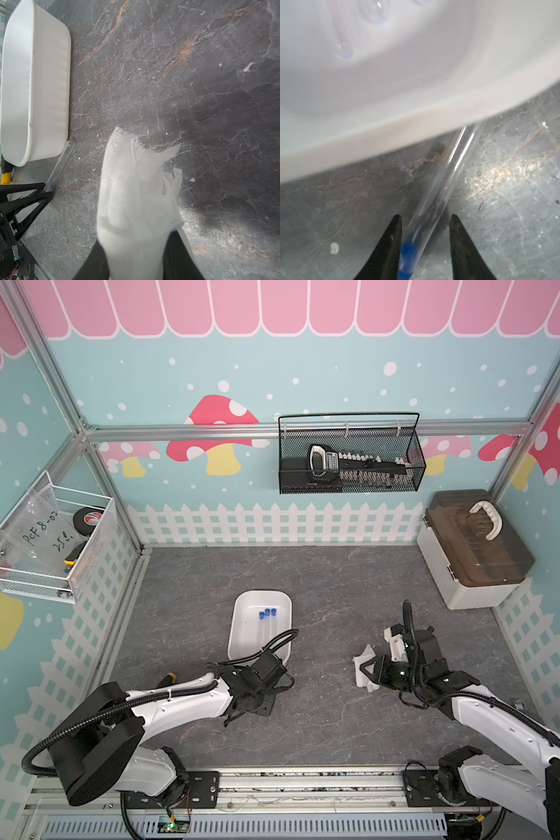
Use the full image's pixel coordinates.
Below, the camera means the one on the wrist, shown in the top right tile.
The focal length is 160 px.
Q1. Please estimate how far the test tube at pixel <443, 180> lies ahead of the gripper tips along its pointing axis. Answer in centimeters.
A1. 1.3 cm

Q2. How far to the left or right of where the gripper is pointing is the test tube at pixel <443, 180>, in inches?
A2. right: 0.5 in

